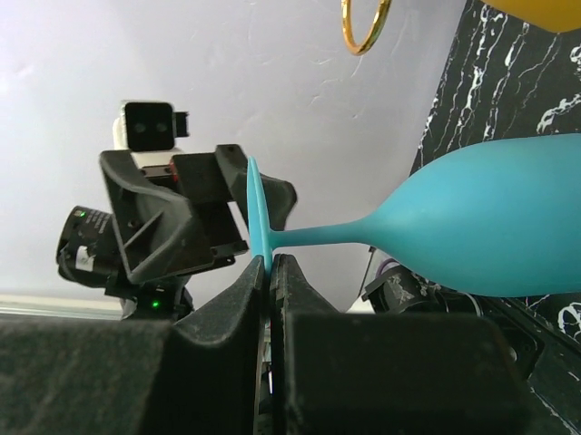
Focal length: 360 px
Answer this for the image: pixel [489, 180] closer to the camera than pixel [236, 14]? True or false? Answer: True
How distant is pixel [478, 277] from pixel [316, 15]? Answer: The distance is about 568 millimeters.
Which is farther from the spot the photo was taken from, pixel [316, 15] or pixel [554, 188]? Answer: Pixel [316, 15] is the farther one.
